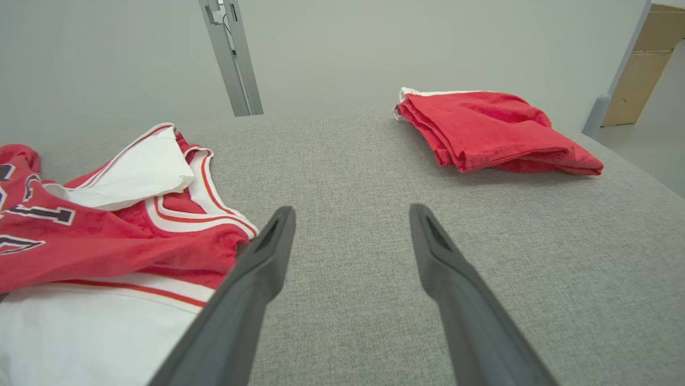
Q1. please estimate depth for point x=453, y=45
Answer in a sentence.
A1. Point x=453, y=45 has a depth from the camera of 685 millimeters.

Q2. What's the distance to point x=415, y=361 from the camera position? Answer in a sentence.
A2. The camera is separated from point x=415, y=361 by 159 millimeters.

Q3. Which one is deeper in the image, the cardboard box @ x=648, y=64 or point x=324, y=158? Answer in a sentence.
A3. Of point x=324, y=158 and the cardboard box @ x=648, y=64, the one with the larger depth is the cardboard box @ x=648, y=64.

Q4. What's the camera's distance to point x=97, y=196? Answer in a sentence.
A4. From where the picture was taken, point x=97, y=196 is about 234 millimeters away.

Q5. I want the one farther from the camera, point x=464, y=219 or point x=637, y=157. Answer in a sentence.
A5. Between point x=464, y=219 and point x=637, y=157, the greater distance from the camera belongs to point x=637, y=157.

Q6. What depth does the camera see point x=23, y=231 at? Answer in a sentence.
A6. Point x=23, y=231 is at a depth of 195 millimeters.

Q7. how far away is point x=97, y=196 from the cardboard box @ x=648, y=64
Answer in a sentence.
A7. Taking depth into account, the cardboard box @ x=648, y=64 and point x=97, y=196 are 1691 millimeters apart.

